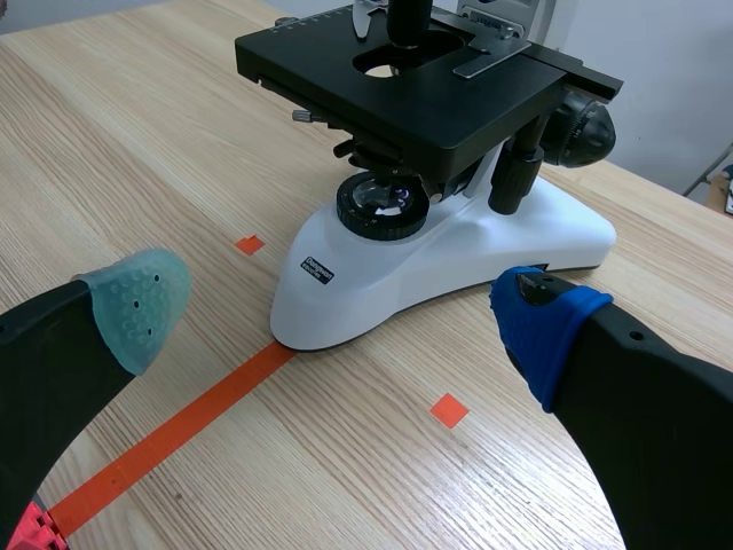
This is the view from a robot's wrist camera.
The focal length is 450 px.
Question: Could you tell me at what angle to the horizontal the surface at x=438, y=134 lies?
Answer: approximately 2°

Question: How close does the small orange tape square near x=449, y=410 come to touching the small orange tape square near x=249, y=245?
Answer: approximately 20 cm

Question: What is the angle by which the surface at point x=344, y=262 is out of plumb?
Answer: approximately 65°

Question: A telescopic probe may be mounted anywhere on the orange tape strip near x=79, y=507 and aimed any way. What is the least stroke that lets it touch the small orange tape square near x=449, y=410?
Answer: approximately 10 cm

